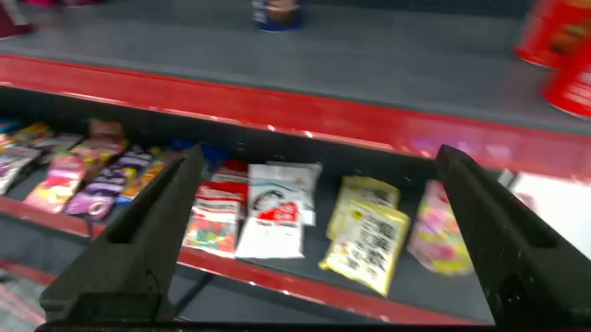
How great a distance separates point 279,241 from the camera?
641 mm

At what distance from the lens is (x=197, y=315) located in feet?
3.06

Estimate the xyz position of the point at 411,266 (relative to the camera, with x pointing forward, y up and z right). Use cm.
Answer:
(62.4, -20.1, 23.5)

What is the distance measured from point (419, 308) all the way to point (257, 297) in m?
0.56

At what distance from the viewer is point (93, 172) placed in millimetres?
804

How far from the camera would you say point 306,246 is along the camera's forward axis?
0.65 meters

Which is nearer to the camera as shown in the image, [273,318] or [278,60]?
[278,60]

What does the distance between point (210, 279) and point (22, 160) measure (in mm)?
628

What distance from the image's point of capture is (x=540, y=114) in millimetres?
272

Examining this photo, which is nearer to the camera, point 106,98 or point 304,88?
point 304,88

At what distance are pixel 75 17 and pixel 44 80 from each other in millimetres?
174

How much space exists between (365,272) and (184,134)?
23.53 inches

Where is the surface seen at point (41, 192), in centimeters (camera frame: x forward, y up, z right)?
(76.4, -6.1, -64.3)

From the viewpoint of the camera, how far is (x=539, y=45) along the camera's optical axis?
34.0cm

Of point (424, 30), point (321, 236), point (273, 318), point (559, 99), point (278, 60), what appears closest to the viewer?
point (559, 99)

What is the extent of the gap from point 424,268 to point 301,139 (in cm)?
39.5

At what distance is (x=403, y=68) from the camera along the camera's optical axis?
13.41 inches

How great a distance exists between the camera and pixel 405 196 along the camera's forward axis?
74.5 cm

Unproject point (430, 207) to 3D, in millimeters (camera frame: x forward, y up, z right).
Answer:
(532, -70, 234)

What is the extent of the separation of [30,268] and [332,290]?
1.13m

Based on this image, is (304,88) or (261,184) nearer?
(304,88)

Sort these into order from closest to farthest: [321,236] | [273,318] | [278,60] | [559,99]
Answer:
1. [559,99]
2. [278,60]
3. [321,236]
4. [273,318]

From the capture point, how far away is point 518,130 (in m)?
0.27
